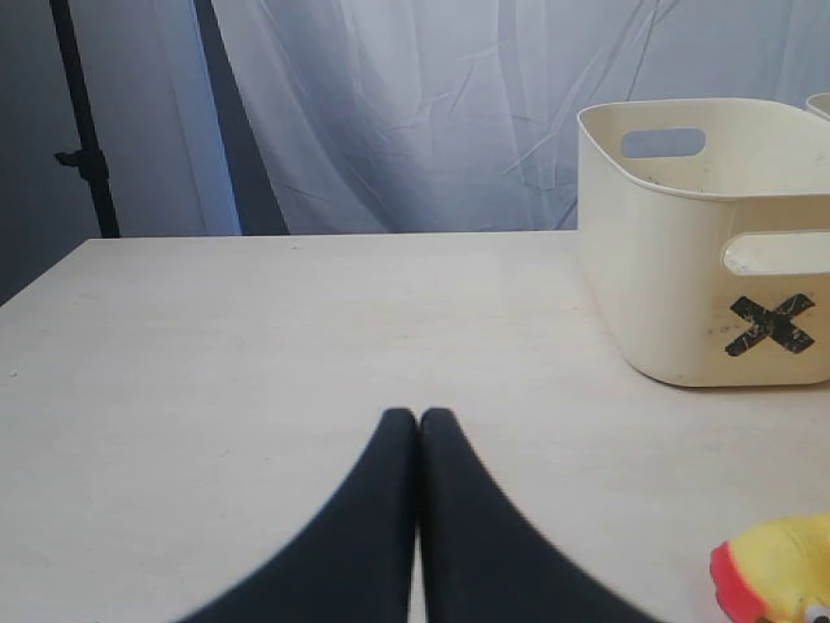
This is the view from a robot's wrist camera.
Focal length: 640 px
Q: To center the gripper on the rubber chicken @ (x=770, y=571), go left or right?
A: right
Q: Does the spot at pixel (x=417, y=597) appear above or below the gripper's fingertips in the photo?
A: below
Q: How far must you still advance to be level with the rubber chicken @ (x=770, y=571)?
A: 11.7 cm
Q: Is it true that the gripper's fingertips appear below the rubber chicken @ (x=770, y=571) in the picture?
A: no
